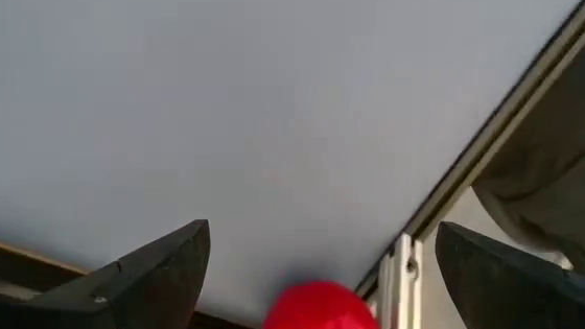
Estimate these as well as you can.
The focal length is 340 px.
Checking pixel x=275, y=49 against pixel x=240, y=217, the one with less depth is pixel x=275, y=49.
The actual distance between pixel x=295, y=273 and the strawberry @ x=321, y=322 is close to 4.2 centimeters.
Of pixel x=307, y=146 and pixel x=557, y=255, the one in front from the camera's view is pixel x=307, y=146.
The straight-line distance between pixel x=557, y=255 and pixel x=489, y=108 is 15.4 centimeters.
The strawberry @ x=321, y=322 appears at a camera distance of 17.7 centimeters.
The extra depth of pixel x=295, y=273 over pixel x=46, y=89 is 6.8 centimeters.
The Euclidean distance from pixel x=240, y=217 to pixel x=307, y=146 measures 5.5 centimeters.
